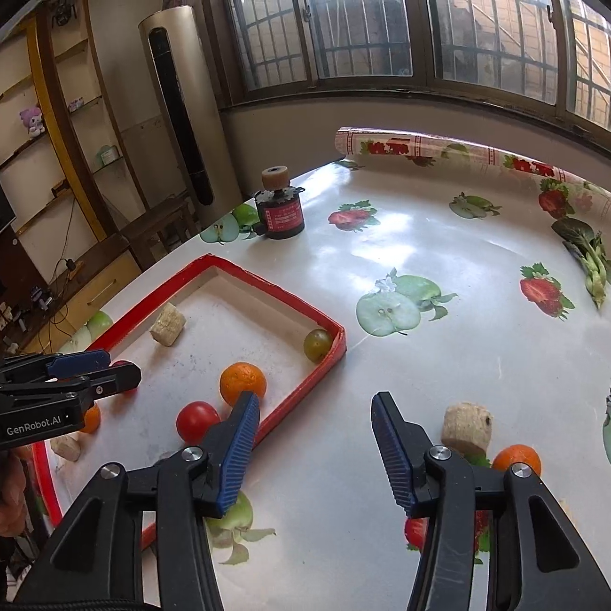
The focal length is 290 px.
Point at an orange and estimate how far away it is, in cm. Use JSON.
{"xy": [241, 376], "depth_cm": 19.8}
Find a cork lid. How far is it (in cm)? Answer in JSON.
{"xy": [276, 176], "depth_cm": 31.0}
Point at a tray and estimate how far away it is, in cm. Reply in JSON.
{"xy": [241, 317], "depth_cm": 27.8}
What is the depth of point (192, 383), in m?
0.233
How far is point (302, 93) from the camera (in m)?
1.217
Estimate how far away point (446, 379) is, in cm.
20.6
